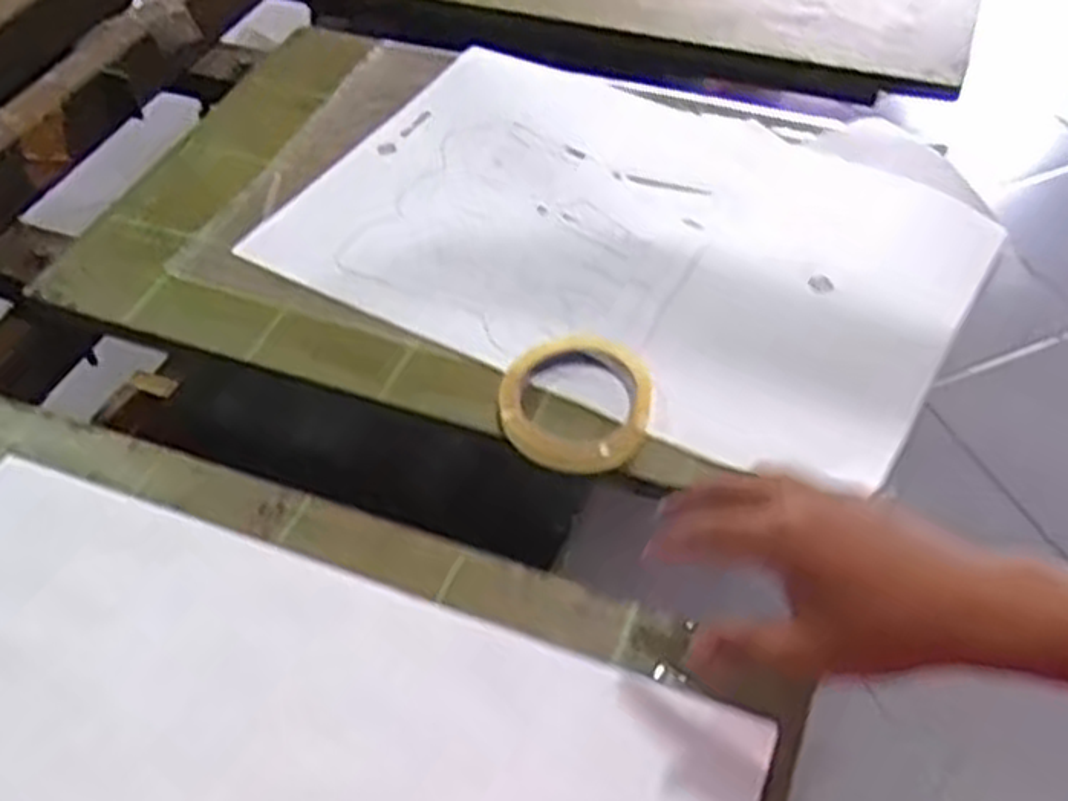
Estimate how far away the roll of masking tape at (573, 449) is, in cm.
65.5
